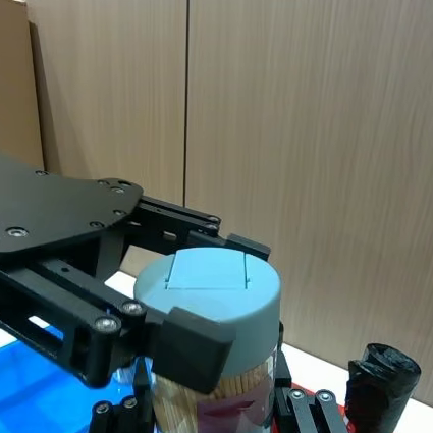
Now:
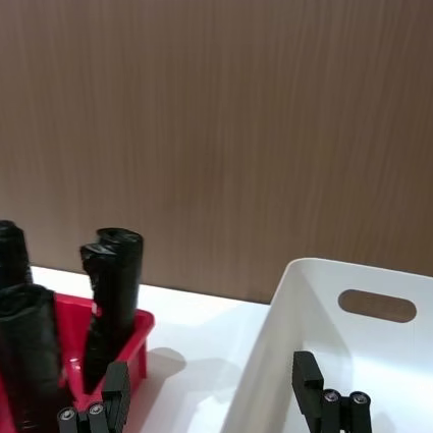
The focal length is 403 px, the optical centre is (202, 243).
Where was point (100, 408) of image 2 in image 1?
on the gripper
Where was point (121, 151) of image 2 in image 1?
[365, 240]
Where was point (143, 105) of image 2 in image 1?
[402, 200]
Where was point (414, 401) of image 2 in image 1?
out of view
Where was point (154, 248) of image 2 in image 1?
[377, 341]
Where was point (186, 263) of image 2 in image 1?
hidden
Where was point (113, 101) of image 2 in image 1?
[368, 191]
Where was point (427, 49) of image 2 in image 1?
out of view
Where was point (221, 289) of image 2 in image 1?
out of view
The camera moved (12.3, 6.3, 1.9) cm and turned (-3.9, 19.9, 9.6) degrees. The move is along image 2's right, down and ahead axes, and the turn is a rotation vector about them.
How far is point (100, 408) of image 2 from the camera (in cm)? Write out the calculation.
In image 1: it moves with the camera, so can't triangulate
Depth ≈ 13.8 cm
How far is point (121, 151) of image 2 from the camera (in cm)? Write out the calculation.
In image 1: (365, 240)
Lens distortion: small
With the camera's turn undone = (365, 240) rotated by (3.9, -19.9, -9.6) degrees = (213, 200)
Shift in x = 213 - 121 = 92 px
Pixels from centre = 213 - 202 = 11 px
Depth = (focal length × move right - pixels from centre × move ahead) / shift = (403 × 12.3 - 11 × 1.9) / 92 = (4956.9 - 20.9) / 92 = 4936 / 92 = 53.7 cm
